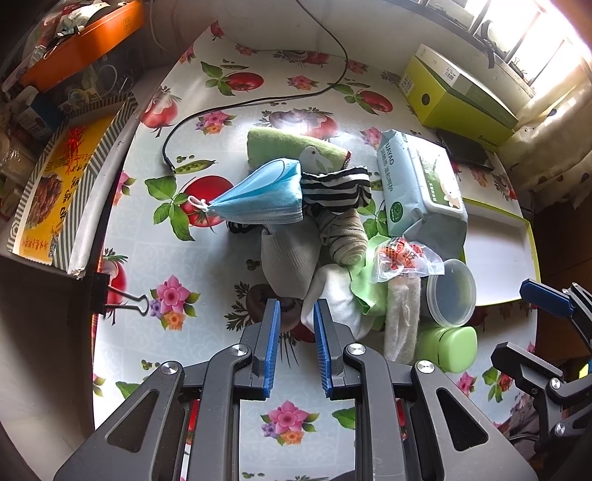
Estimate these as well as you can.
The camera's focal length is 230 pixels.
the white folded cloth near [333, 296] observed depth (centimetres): 18.7
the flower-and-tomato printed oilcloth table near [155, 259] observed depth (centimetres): 21.8
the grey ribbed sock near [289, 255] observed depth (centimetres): 19.0
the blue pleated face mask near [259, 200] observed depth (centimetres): 17.4
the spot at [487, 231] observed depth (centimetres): 28.3
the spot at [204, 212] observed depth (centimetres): 24.0
